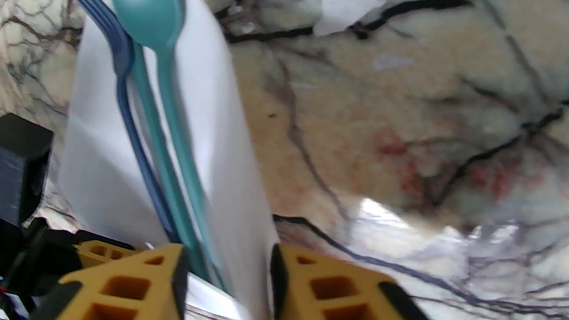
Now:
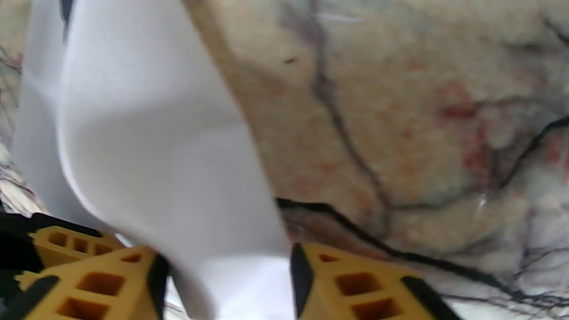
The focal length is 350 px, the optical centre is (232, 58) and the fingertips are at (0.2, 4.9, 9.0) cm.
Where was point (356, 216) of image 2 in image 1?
[325, 227]
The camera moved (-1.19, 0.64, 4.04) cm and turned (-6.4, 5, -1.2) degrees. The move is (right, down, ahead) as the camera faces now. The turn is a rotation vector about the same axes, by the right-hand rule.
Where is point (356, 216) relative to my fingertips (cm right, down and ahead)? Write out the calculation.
Same point in image 1: (325, 227)
Lens distortion: small
Without the rotation = (325, 227) rotated by (6.4, -5, 1.2) degrees = (287, 180)
Shift in x = 287 - 356 = -69 px
Pixels from centre = 287 - 232 = 55 px
Depth = (focal length × move right - pixels from centre × move ahead) / shift = (350 × (-1.19) - 55 × 4.04) / (-69) = (-416.5 - 222.2) / (-69) = -638.7 / (-69) = 9.3 cm
Right of the camera ≈ 3.8 cm
Down from the camera ≈ 4.8 cm
From the fingertips = (right, down, depth) - fingertips = (3.8, 4.8, 9.3) - (0.2, 4.9, 9.0) = (3.6, -0.1, 0.3) cm
Between the fingers? maybe
